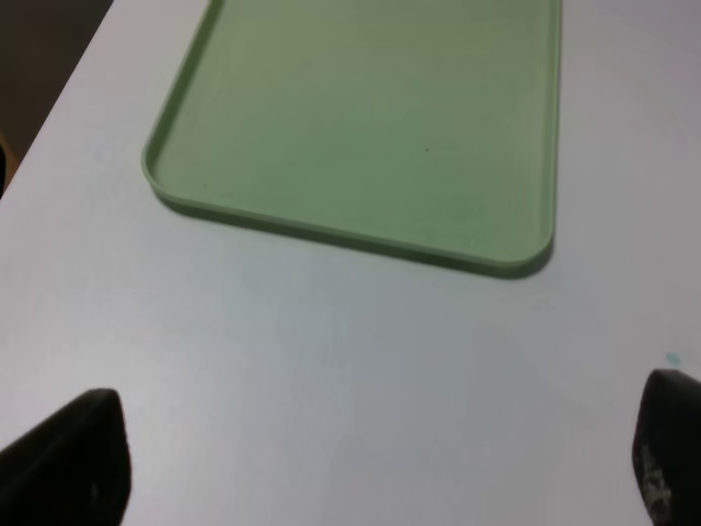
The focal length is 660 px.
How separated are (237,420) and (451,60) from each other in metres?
0.312

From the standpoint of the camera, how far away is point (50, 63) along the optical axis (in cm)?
75.5

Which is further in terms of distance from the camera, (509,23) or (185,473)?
(509,23)

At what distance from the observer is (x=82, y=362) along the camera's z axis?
36.4 cm

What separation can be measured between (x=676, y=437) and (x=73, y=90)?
0.463 meters

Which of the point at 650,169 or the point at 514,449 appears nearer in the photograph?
the point at 514,449

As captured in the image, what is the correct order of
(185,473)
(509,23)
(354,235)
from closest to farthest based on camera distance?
1. (185,473)
2. (354,235)
3. (509,23)

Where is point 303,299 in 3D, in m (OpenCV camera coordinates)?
(-0.028, 0.023, 0.394)

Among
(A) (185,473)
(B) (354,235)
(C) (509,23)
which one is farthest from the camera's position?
(C) (509,23)

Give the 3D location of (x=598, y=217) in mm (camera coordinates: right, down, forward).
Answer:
(163, -29, 444)

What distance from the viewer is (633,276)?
1.382ft

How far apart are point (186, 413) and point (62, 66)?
55.5cm

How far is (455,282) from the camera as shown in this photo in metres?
0.409

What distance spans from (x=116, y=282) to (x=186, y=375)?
0.241 feet

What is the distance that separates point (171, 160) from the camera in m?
0.439

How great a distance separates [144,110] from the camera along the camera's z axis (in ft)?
1.512

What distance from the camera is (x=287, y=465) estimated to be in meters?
0.344

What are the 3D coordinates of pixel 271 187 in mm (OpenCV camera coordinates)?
(-53, -48, 433)

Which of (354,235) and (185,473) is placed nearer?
(185,473)

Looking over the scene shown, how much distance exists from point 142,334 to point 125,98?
0.183 m

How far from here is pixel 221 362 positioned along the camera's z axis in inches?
14.58

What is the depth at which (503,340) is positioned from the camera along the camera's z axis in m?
0.391

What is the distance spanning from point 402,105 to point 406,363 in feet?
0.647
